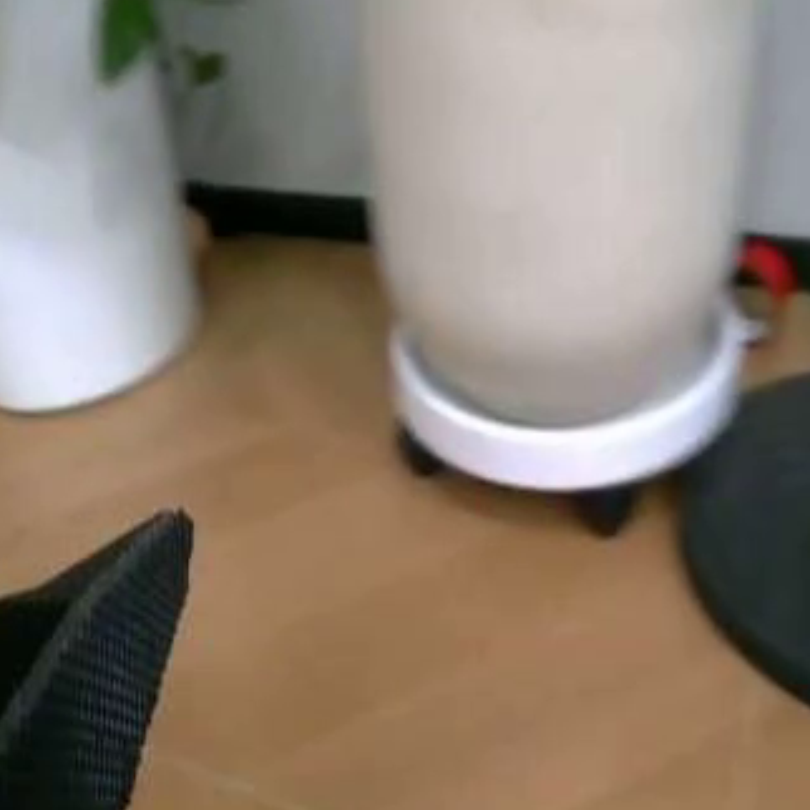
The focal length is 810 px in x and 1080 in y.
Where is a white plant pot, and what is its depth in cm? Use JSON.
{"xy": [559, 59], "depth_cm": 65.3}
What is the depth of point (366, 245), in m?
1.442
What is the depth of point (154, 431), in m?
1.111
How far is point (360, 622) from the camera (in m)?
0.835
